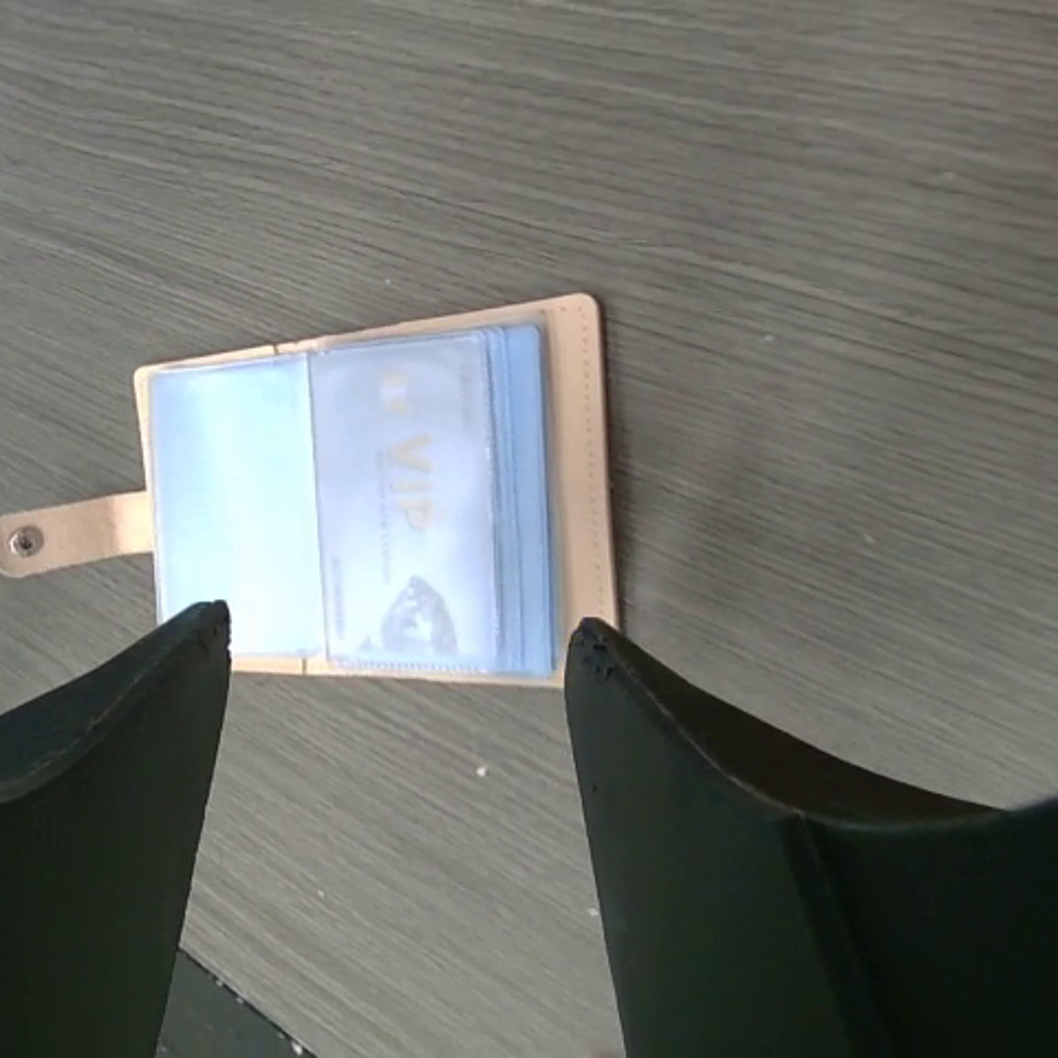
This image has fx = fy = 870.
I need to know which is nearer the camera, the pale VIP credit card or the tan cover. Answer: The pale VIP credit card.
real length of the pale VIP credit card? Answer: 3.6 inches.
